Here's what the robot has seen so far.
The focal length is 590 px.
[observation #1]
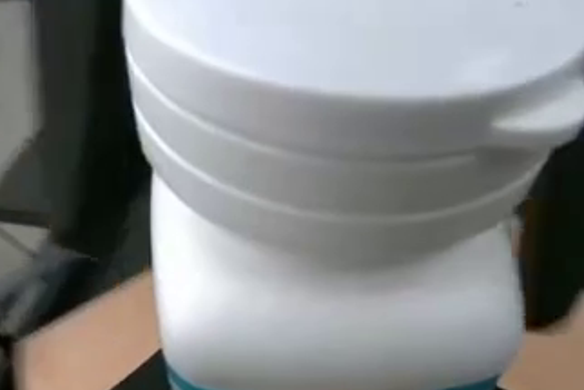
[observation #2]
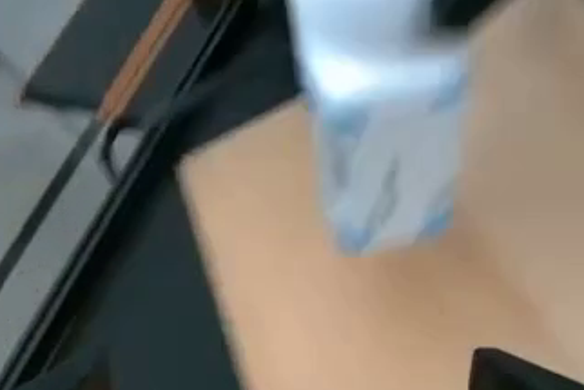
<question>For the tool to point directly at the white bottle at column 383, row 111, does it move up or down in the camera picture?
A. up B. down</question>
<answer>A</answer>
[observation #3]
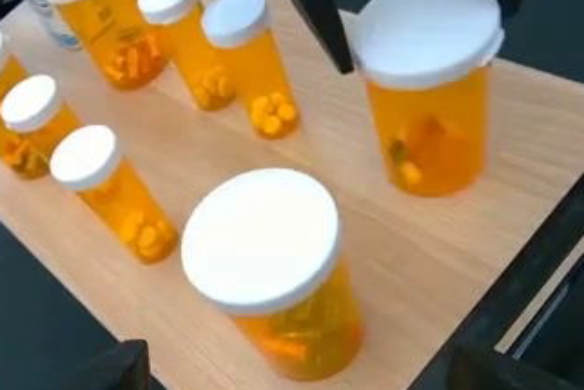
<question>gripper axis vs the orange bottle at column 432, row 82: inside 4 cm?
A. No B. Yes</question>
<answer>A</answer>
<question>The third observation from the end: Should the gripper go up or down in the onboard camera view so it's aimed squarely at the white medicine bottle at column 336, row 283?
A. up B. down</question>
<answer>A</answer>
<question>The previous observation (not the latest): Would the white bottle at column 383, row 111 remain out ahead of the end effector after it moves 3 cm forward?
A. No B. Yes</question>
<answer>B</answer>
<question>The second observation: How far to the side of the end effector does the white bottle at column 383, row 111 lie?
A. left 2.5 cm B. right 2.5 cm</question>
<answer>B</answer>
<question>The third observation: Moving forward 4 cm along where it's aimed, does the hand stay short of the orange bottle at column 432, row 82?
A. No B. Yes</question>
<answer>B</answer>
